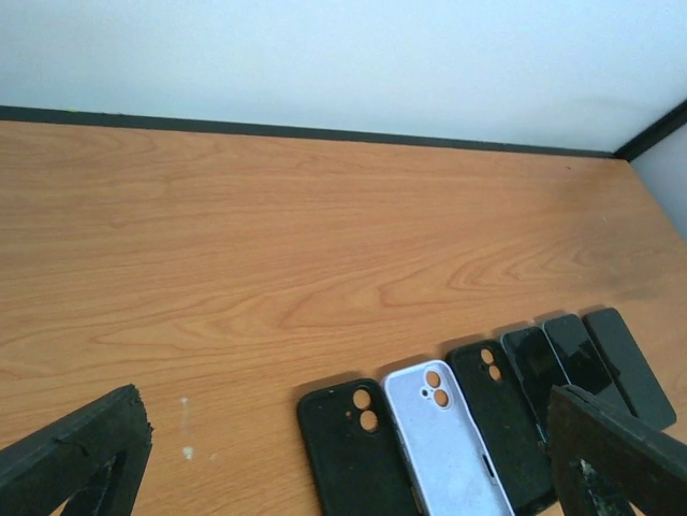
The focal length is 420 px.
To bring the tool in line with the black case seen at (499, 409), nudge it right.
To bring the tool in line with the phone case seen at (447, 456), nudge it right.
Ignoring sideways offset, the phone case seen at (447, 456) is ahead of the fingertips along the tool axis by 7 inches.
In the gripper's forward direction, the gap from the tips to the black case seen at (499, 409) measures 9 inches.
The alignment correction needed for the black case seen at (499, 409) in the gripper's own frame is 6 inches to the right and 9 inches down.
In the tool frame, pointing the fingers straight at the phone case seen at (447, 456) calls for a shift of 3 inches to the right and 9 inches down.
